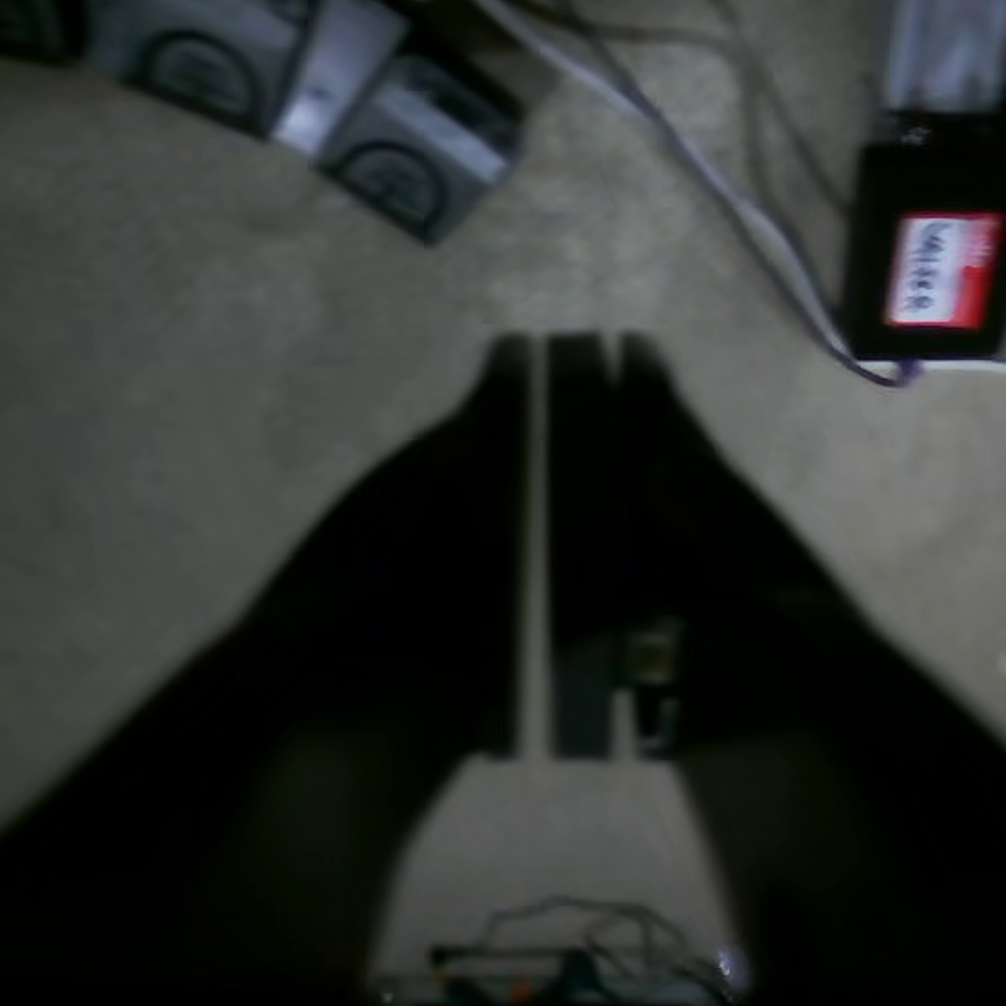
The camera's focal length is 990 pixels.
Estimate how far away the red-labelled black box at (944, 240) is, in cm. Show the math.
True size ≈ 14.4 cm
Endpoints: (932, 359), (957, 124)
Apparent size = √((957 - 932)² + (359 - 124)²) = 236 px
Depth = focal length × true size / apparent size = 990 × 14.4 / 236 = 60.4 cm
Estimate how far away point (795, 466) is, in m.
0.803
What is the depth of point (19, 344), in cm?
74.0
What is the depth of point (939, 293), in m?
0.585
